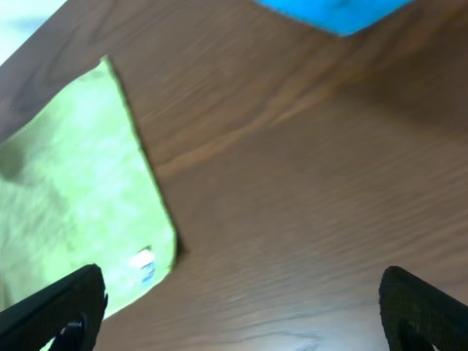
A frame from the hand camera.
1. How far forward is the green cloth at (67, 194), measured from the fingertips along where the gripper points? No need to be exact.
Approx. 11 in
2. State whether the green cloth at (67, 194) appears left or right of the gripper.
Left
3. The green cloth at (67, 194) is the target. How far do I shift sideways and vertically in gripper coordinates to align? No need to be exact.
Left 9 in, then down 5 in
